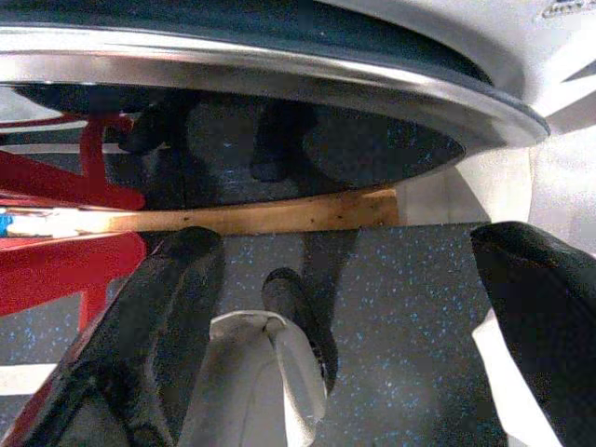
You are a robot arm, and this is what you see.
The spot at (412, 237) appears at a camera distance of 23.9 in.
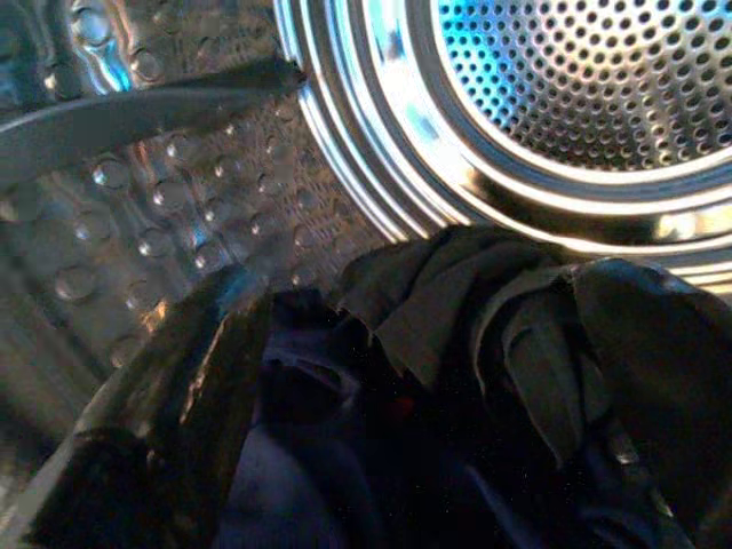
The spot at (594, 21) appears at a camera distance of 15.3 in.
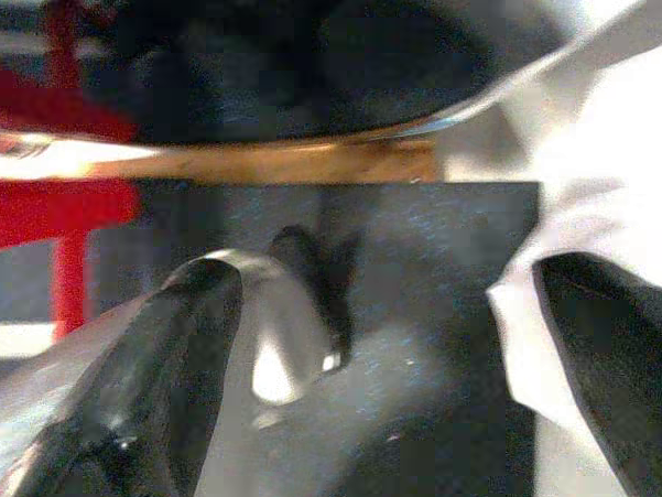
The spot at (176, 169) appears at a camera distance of 26.6 in.
